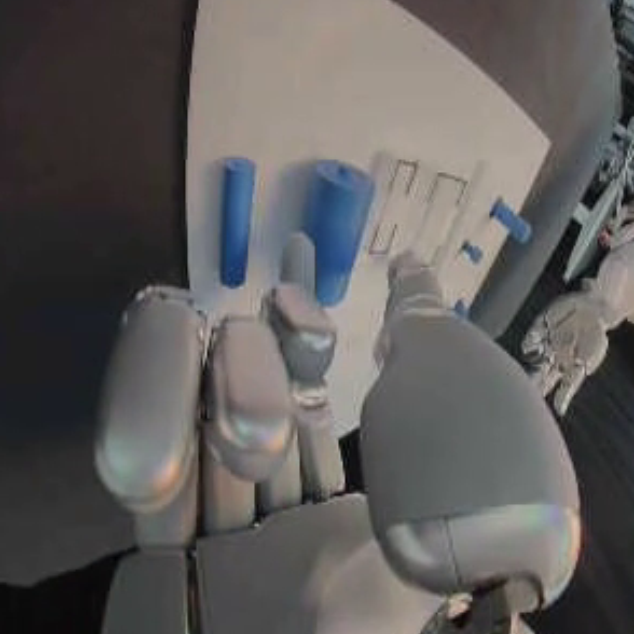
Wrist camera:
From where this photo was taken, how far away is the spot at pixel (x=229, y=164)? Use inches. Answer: About 4.4 inches.
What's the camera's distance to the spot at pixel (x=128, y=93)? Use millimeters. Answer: 85 millimeters or so.
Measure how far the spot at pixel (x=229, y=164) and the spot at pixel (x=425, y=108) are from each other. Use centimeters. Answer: Around 12.7 centimeters, point to point.
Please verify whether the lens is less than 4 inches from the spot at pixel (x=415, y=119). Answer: nope
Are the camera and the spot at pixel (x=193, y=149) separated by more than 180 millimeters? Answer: nope
